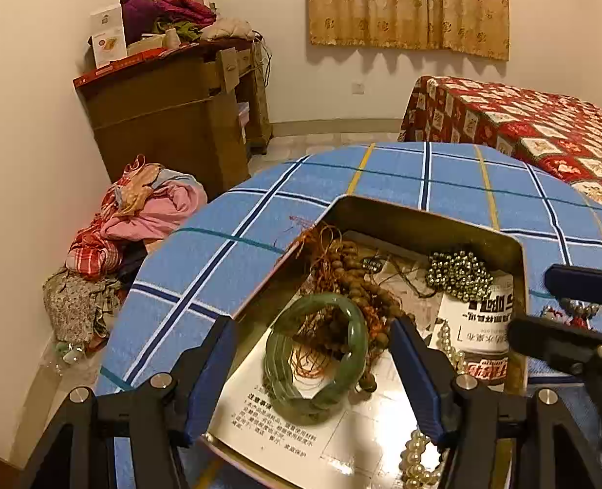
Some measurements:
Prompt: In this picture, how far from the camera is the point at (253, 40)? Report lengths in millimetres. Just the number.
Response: 1445

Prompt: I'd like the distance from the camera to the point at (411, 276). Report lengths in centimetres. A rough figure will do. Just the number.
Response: 22

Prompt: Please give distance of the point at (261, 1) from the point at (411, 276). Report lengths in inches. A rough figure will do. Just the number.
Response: 84

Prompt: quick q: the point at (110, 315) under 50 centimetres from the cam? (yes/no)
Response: no

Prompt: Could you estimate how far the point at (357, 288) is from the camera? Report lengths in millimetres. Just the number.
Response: 183

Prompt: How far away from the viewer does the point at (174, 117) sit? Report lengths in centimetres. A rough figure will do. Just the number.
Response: 98

